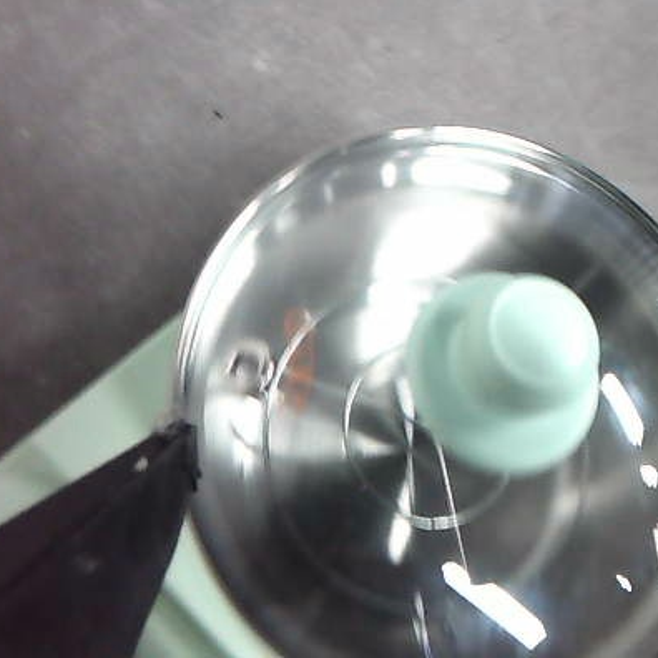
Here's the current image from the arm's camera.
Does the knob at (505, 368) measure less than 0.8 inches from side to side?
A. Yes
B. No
B
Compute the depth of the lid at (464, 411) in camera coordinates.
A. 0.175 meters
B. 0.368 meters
A
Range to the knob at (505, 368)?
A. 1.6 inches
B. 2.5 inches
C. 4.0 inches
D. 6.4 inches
D
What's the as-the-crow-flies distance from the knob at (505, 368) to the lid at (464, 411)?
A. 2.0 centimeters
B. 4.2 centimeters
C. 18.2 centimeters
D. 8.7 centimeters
A
